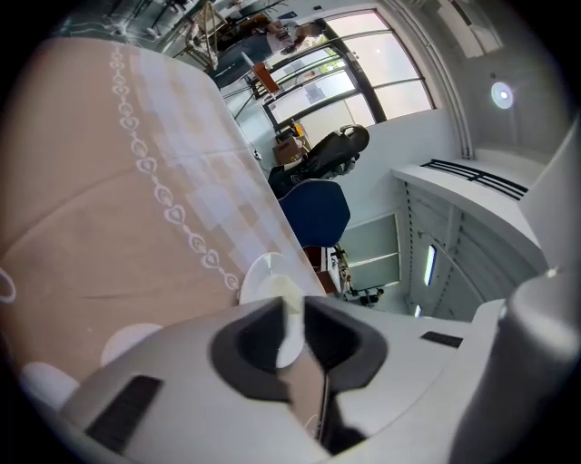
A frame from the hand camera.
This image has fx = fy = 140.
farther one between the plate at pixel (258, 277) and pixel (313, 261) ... pixel (313, 261)
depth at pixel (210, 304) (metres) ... 0.10
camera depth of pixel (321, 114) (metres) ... 2.68
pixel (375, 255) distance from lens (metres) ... 4.09
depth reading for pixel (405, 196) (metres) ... 2.93
